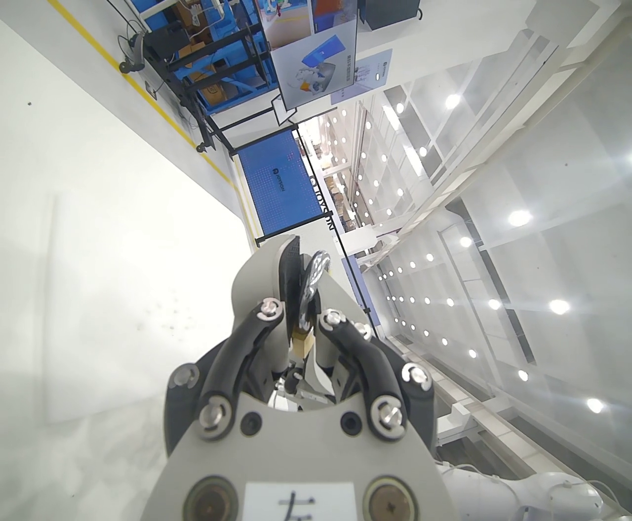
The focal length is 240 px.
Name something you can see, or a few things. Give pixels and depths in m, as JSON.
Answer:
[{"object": "silver shackle", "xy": [316, 271], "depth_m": 0.147}]

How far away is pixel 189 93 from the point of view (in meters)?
2.17

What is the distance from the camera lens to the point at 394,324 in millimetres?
8586

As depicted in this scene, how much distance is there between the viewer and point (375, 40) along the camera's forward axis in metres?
2.43

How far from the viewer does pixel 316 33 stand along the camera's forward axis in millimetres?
1758

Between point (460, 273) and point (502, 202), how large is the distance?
2.33 metres

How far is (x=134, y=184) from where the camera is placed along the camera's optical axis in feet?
1.15

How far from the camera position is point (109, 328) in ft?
0.79

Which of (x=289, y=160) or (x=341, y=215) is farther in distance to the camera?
(x=341, y=215)

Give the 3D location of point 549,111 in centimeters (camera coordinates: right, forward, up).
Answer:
(337.0, 293.6, 207.2)

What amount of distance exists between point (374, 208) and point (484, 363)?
5.36 m

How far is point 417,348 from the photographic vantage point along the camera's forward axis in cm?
812.6

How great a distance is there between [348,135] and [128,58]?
21.780 ft

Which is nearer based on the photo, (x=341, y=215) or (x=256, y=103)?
(x=256, y=103)

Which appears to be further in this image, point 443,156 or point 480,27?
point 443,156

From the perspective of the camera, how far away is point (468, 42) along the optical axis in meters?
2.60

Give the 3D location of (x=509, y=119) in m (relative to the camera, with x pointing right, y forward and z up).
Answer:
(2.949, 3.197, 2.051)

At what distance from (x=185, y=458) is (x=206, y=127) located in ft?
9.64
